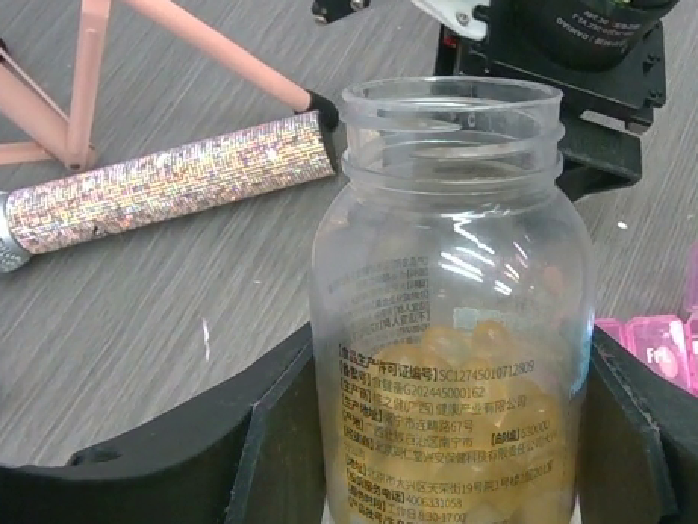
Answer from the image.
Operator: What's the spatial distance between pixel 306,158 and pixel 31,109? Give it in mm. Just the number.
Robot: 151
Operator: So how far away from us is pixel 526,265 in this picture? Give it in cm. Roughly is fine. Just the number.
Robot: 9
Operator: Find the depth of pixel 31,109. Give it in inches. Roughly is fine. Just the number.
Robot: 15
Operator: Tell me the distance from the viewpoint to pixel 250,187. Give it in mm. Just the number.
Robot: 392
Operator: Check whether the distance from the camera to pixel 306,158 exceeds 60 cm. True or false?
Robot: False.
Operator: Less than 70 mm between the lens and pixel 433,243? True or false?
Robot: False.
